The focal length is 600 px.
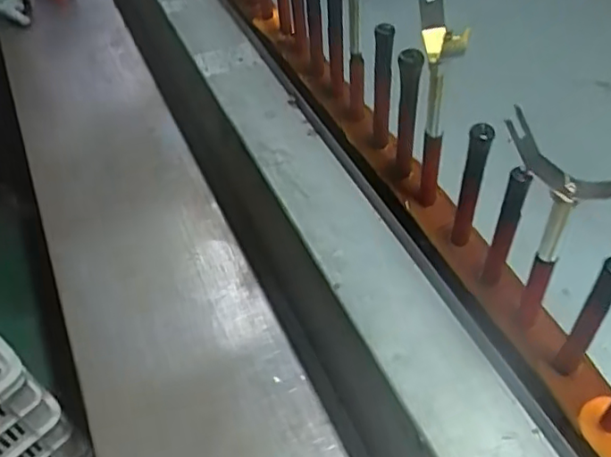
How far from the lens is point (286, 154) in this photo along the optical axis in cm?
72.5

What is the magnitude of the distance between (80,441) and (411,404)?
100.6 centimetres

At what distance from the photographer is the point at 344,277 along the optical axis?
0.592 m

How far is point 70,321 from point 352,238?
0.445m

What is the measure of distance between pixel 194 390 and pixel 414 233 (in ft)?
1.041

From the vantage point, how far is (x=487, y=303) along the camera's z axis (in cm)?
54.8

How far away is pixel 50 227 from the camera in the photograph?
3.025ft

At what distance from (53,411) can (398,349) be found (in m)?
0.923

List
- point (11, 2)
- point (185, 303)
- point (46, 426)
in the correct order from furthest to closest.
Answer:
1. point (11, 2)
2. point (46, 426)
3. point (185, 303)

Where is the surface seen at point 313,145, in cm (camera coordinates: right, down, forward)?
(0.9, -10.2, 73.6)

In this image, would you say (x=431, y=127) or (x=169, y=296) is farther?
(x=169, y=296)

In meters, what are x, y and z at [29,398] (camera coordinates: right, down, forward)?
(-0.505, 0.312, 1.107)

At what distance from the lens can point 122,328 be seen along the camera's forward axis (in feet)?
2.619

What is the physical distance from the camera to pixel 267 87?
0.821 meters

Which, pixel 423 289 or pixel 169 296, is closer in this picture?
pixel 423 289

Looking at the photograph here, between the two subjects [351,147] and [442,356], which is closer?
[442,356]

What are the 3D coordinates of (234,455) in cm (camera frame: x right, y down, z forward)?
(-7.8, 24.8, 65.9)

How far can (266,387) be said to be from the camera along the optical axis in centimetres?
71.1

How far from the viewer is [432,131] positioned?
1.831 ft

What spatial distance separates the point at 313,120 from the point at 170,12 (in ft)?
1.401

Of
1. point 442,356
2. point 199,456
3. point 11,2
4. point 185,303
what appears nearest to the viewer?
point 442,356

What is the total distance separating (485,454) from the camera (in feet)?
1.557

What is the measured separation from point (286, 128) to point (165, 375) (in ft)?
1.109
